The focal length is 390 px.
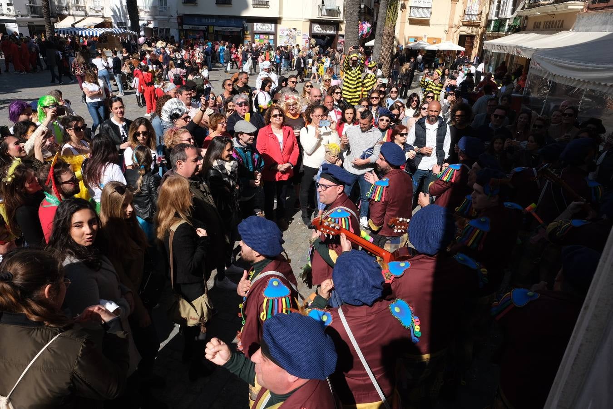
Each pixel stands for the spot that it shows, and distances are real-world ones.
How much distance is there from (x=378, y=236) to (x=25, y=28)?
165 feet

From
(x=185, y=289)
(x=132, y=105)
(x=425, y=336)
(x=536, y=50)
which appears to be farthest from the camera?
(x=132, y=105)

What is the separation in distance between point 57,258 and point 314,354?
1.72 metres

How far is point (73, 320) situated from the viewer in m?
2.08

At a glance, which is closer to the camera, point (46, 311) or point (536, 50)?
point (46, 311)

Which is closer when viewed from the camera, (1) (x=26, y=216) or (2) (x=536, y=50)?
(1) (x=26, y=216)

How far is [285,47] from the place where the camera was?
30.1m

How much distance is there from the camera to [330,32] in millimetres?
40906

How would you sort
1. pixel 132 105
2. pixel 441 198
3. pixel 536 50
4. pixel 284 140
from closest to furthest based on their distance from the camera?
pixel 441 198, pixel 284 140, pixel 536 50, pixel 132 105

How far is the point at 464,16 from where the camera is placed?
34219 millimetres

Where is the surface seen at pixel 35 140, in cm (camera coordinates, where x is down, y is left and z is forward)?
(-76, 323, 463)

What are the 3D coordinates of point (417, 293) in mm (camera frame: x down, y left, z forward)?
(579, -724, 2527)

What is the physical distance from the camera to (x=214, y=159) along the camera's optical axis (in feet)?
15.1

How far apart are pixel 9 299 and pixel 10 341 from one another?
195 mm

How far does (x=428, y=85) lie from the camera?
11.7m

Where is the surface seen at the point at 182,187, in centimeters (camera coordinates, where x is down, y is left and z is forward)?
(-14, 101, 317)

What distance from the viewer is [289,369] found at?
5.23ft

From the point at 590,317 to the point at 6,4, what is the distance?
52.9m

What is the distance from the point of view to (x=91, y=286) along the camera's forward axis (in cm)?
243

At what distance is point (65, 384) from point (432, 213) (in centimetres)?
229

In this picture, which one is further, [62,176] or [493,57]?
[493,57]

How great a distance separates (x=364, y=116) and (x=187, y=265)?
3.91 m

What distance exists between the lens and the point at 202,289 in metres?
3.27
